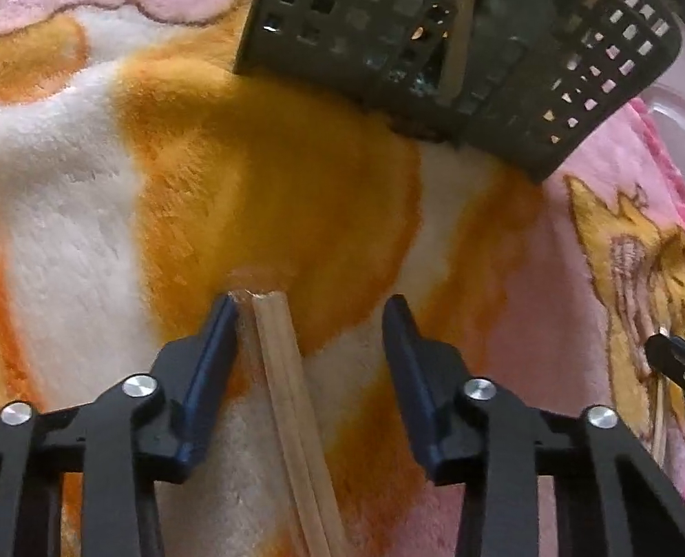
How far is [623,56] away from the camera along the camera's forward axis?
138mm

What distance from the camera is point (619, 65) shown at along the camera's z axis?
0.468 ft

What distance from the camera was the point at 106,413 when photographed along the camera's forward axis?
0.069 meters

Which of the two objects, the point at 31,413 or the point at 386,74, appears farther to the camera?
the point at 386,74

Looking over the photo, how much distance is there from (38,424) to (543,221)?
219 millimetres

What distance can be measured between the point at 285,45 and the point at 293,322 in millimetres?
106

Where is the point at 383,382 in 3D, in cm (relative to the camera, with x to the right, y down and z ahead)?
(1.3, 3.3, 13.1)

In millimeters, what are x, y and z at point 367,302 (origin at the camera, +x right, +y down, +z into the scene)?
(8, 8, 139)

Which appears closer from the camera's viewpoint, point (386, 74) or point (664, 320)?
point (386, 74)

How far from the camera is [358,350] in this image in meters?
0.131

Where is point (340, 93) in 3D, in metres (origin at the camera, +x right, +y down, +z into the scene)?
(0.000, -0.079, 0.170)

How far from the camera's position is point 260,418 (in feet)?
0.365

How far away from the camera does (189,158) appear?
0.130 metres

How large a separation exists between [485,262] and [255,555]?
137 mm

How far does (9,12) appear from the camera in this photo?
11.4 cm

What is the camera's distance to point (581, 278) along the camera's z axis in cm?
19.9

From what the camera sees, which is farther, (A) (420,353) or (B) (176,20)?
(B) (176,20)

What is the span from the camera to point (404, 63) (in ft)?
0.511

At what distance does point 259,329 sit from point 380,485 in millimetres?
60

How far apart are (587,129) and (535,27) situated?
0.232 ft

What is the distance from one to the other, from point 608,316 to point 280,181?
185 mm

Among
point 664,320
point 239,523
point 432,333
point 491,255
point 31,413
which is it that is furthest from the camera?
point 664,320

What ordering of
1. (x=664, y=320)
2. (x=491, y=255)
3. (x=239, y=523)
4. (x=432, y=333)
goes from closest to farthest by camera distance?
(x=239, y=523) → (x=432, y=333) → (x=491, y=255) → (x=664, y=320)
